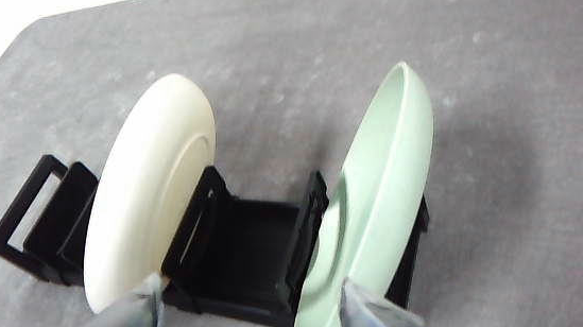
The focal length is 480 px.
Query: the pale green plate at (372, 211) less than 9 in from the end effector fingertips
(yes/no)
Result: yes
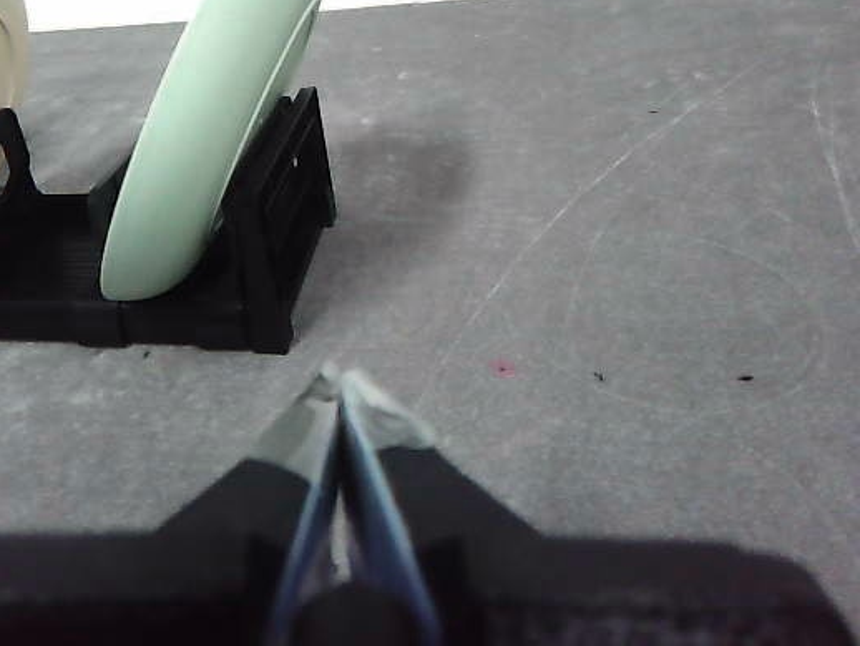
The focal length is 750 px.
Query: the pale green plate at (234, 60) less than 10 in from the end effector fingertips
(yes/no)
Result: yes
